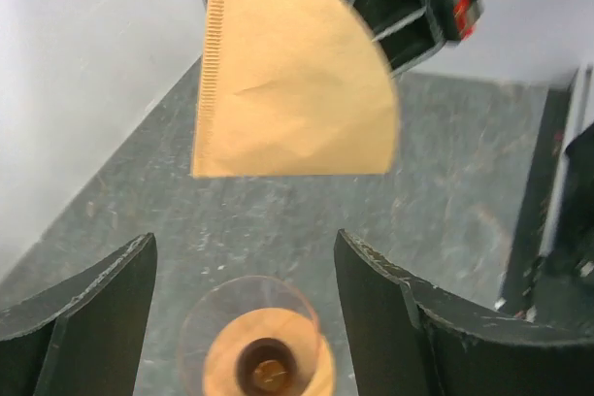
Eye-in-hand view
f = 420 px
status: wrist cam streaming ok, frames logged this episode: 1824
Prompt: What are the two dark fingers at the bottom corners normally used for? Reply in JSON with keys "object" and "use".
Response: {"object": "gripper fingers", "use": "grasping and holding objects"}

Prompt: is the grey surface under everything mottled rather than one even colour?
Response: Yes, it's mottled.

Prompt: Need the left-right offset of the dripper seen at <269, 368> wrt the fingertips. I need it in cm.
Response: 2 to the right

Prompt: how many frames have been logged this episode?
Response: 1824 frames

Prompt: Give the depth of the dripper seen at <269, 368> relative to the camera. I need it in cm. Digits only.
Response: 38

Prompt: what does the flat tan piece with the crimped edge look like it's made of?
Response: It looks like it's made of thin paper.

